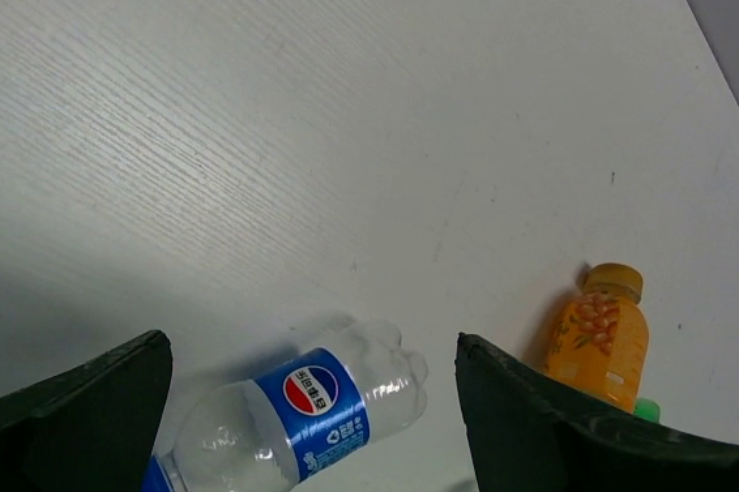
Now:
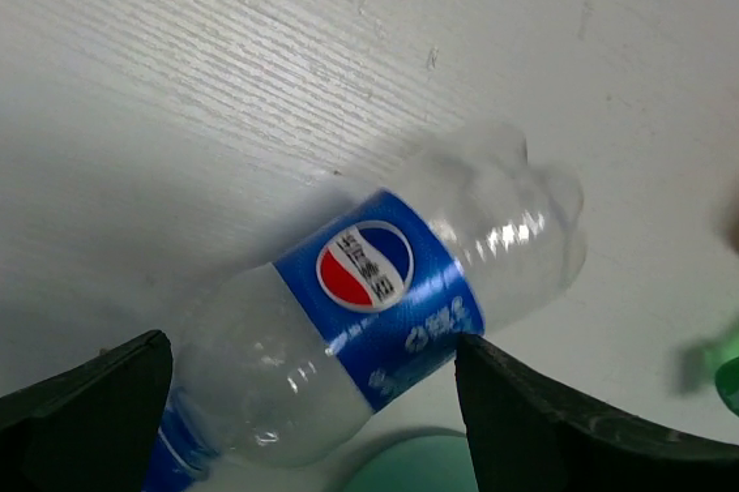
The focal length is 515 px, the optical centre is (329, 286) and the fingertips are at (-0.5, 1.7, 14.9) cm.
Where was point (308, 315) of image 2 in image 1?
[276, 412]
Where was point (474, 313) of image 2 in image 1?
[365, 428]
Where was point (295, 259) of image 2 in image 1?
[269, 380]
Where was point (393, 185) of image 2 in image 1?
[328, 346]
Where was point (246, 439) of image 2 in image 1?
out of view
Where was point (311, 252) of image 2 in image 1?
[279, 377]
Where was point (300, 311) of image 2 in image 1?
[271, 410]
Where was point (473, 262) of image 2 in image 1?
[369, 398]
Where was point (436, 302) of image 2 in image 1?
[347, 417]
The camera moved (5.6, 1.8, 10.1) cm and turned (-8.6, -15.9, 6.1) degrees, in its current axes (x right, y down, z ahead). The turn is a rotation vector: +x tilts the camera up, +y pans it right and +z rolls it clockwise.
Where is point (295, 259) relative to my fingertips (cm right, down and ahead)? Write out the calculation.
Match in image 1: (269, 380)
Lens distortion: small
Corrected for the turn = (269, 380) rotated by (8.6, 15.9, -6.1) degrees = (419, 300)
Disparity in x = 419 - 295 = 124 px
Pixels from centre = 419 - 329 = 90 px
Depth = (focal length * move right - pixels from centre * move ahead) / disparity = (515 * 5.6 - 90 * 10.1) / 124 = (2884 - 909) / 124 = 1975 / 124 = 15.9 cm
Right of the camera = (x - centre x) * depth / focal length = (295 - 329) * 15.9 / 515 = -1.0 cm
Down from the camera = (y - centre y) * depth / focal length = (259 - 286) * 15.9 / 515 = -0.8 cm
From the fingertips = (right, down, depth) - fingertips = (-1.0, -0.8, 15.9) - (-0.5, 1.7, 14.9) = (-0.5, -2.5, 1.0) cm
If I closed now, would that point be between the fingertips? no
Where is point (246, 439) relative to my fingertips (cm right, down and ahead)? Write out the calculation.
Match in image 1: out of view, so can't triangulate
Estimated depth: about 14.8 cm
Right of the camera = (x - centre x) * depth / focal length = (246 - 329) * 14.8 / 515 = -2.4 cm
Down from the camera = (y - centre y) * depth / focal length = (439 - 286) * 14.8 / 515 = 4.4 cm
From the fingertips = (right, down, depth) - fingertips = (-2.4, 4.4, 14.8) - (-0.5, 1.7, 14.9) = (-1.9, 2.7, -0.1) cm
If I closed now, would that point be between the fingertips? maybe
